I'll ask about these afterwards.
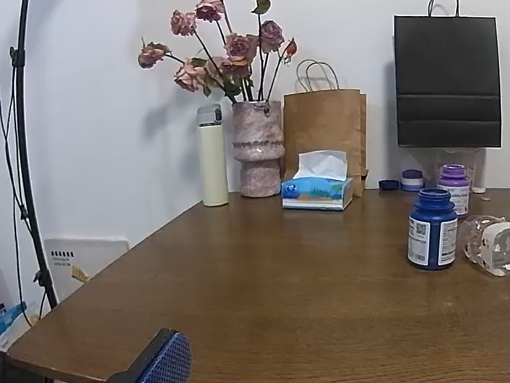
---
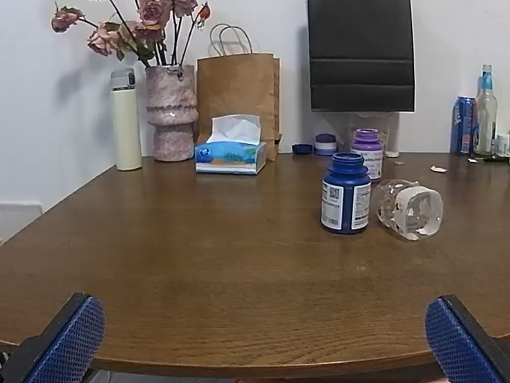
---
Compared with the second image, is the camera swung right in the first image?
no

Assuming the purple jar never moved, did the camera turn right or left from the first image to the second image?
right

